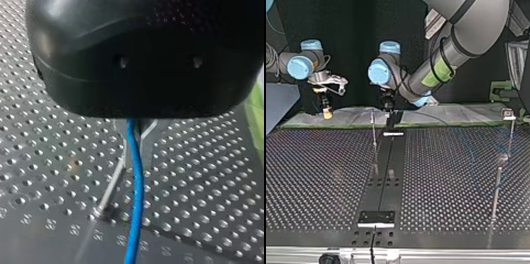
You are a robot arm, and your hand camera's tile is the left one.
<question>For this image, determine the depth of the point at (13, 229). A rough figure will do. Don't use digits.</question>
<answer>ten inches</answer>
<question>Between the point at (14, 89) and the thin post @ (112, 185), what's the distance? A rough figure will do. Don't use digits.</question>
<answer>seven inches</answer>
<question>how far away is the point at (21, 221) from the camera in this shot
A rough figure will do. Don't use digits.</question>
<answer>ten inches</answer>
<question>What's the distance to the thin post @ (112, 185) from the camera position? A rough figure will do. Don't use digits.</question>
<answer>ten inches</answer>
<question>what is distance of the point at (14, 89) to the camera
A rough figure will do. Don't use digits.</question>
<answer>fifteen inches</answer>
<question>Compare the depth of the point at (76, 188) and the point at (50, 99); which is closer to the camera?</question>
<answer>the point at (76, 188)</answer>
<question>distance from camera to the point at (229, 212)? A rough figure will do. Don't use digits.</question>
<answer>thirteen inches</answer>
